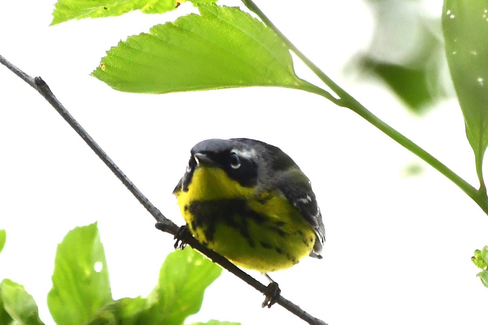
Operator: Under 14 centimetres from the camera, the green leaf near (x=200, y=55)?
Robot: No.
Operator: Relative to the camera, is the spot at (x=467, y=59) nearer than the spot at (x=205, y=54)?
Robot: Yes.
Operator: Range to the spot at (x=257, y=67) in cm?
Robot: 27.9
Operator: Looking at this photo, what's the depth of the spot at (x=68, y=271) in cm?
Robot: 30.6
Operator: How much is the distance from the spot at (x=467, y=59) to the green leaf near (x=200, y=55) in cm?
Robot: 9.4
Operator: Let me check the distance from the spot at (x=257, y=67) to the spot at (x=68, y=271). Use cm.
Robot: 11.0
